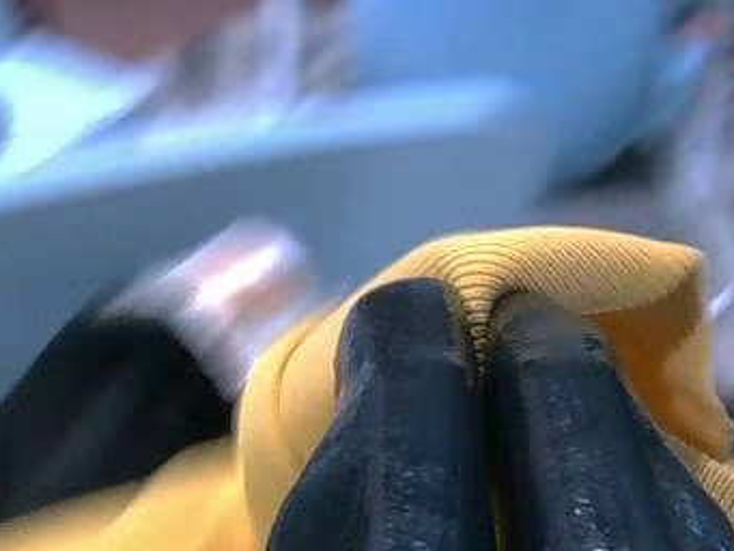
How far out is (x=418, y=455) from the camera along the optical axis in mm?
64

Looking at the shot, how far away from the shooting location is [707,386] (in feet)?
0.389

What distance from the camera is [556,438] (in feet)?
0.217

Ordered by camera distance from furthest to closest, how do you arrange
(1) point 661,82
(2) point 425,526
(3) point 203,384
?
1. (1) point 661,82
2. (3) point 203,384
3. (2) point 425,526

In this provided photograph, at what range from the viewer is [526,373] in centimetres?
7.4

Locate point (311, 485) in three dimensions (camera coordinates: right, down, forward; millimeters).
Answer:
(-4, 16, 66)

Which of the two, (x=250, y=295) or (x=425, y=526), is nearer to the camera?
(x=425, y=526)

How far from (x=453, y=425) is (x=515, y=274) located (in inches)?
1.45

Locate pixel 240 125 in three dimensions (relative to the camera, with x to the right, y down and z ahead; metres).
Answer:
(-0.057, -0.068, 0.404)

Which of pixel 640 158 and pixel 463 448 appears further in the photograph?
pixel 640 158

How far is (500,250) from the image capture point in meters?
0.103

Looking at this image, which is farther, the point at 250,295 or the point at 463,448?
the point at 250,295

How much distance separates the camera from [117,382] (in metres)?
0.336

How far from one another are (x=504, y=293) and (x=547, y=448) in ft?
0.105

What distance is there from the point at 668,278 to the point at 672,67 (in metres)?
0.825

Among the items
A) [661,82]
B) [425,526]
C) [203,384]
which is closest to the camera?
[425,526]

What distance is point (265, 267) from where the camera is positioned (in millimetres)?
379

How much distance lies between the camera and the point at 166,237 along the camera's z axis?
0.396 m

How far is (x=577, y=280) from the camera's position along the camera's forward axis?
104mm

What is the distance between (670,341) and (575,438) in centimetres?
5.2

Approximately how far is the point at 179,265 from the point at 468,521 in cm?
34.5

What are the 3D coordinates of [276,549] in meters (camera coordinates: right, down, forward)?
(-0.007, 0.020, 0.065)

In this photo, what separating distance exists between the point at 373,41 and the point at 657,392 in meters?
0.687
